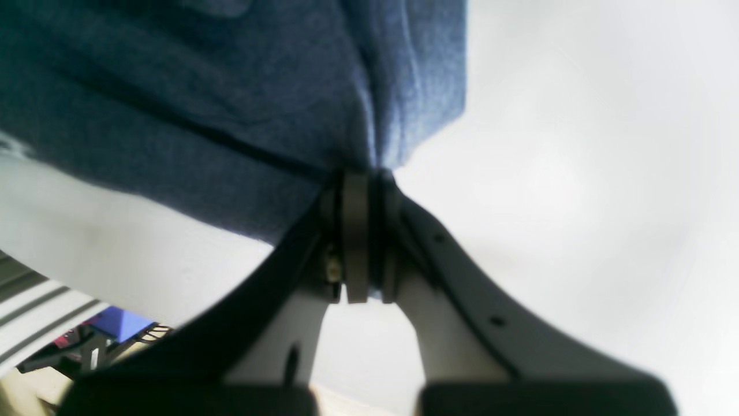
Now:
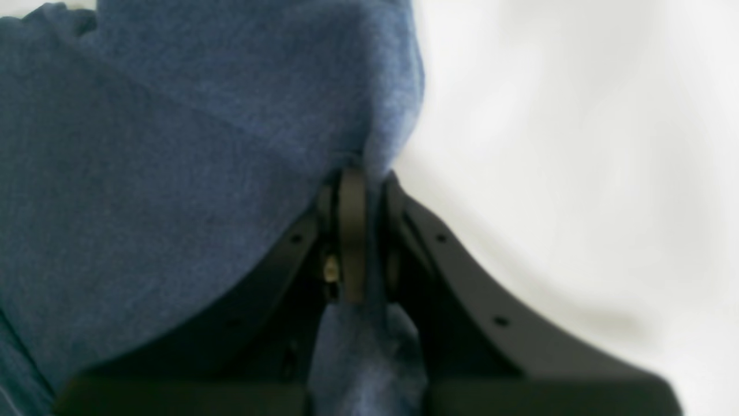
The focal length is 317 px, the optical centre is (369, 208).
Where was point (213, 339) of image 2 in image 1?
on the gripper
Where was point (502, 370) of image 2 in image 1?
on the gripper
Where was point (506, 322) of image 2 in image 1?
on the gripper
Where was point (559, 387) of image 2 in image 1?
on the gripper
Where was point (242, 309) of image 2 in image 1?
on the gripper
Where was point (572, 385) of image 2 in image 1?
on the gripper
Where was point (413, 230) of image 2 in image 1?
on the gripper
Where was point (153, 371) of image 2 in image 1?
on the gripper
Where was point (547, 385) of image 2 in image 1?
on the gripper
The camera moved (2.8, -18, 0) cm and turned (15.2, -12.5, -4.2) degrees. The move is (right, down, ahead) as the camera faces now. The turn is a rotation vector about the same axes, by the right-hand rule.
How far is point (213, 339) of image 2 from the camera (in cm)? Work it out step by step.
Match in image 1: it moves with the camera, so can't triangulate
Depth ≈ 5.3 cm
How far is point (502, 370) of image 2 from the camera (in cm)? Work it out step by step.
Match in image 1: it moves with the camera, so can't triangulate
Depth ≈ 5.1 cm
